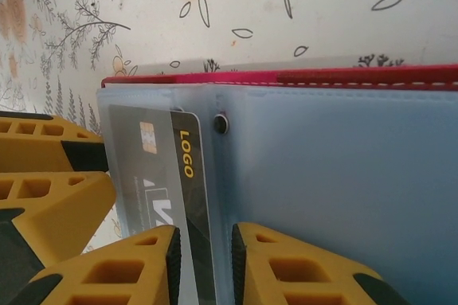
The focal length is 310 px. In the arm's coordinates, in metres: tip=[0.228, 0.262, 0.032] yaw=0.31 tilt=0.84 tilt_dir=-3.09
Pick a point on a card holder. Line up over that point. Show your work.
Card holder: pixel (331, 76)
Spot straight below the gripper: (225, 229)
Error right in the picture ≈ 0.025 m
Error up in the picture ≈ 0.049 m
Picture right, in the arm's axes = (cos(yaw), sin(yaw)) = (cos(0.31), sin(0.31)) = (0.952, 0.305)
Picture up, in the arm's axes = (-sin(yaw), cos(yaw)) = (-0.305, 0.952)
Move = error right × picture right + error up × picture up = 0.025 × (0.952, 0.305) + 0.049 × (-0.305, 0.952) = (0.009, 0.054) m
Goal = tip + move = (0.228, 0.262) + (0.009, 0.054) = (0.237, 0.316) m
Distance to move = √(0.009² + 0.054²) = 0.055 m
Already lined up (within 0.02 m)? 0.055 ≥ 0.02, so no
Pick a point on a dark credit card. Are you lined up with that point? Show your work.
Dark credit card: pixel (158, 166)
Spot straight below the gripper: (225, 229)
Error right in the picture ≈ -0.031 m
Error up in the picture ≈ 0.013 m
Picture right, in the arm's axes = (cos(yaw), sin(yaw)) = (cos(0.31), sin(0.31)) = (0.952, 0.305)
Picture up, in the arm's axes = (-sin(yaw), cos(yaw)) = (-0.305, 0.952)
Move = error right × picture right + error up × picture up = -0.031 × (0.952, 0.305) + 0.013 × (-0.305, 0.952) = (-0.033, 0.003) m
Goal = tip + move = (0.228, 0.262) + (-0.033, 0.003) = (0.195, 0.265) m
Distance to move = √((-0.033)² + 0.003²) = 0.033 m
Lined up (within 0.02 m)? 0.033 ≥ 0.02, so no
